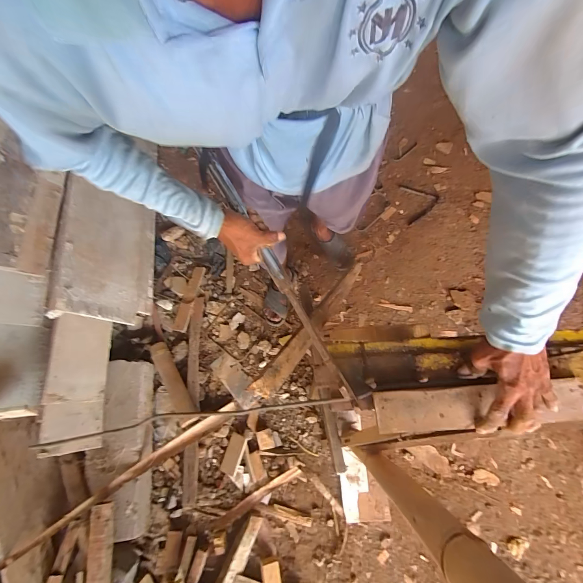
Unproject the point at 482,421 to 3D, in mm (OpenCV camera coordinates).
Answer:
(283, 192, 441)

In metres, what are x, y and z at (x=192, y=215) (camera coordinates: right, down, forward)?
(-0.154, -0.117, 0.461)

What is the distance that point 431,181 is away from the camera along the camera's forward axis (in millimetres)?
1513

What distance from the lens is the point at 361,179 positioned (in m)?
0.706

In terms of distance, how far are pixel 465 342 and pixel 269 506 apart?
100.6 centimetres

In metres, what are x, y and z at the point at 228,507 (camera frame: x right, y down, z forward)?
(-0.235, 0.803, 1.110)

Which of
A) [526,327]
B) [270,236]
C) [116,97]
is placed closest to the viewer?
[116,97]

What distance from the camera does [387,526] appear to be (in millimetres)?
1096

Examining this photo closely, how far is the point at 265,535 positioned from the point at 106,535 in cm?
52.2

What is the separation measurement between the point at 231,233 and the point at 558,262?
0.416m

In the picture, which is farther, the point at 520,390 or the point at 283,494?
the point at 283,494

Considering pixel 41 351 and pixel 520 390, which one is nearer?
pixel 520 390

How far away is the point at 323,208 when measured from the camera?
2.496 ft

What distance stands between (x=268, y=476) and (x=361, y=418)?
1.369 ft

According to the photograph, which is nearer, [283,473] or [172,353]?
[283,473]

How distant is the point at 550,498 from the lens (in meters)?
1.116

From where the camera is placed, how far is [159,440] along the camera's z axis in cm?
117.5

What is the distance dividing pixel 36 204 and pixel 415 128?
1.758 m

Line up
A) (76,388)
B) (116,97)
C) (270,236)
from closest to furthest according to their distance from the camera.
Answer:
(116,97) → (270,236) → (76,388)

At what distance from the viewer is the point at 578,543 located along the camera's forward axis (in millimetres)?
1075

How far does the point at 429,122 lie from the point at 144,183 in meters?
1.705

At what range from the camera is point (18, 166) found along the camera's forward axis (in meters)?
1.040

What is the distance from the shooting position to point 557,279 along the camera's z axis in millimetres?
332
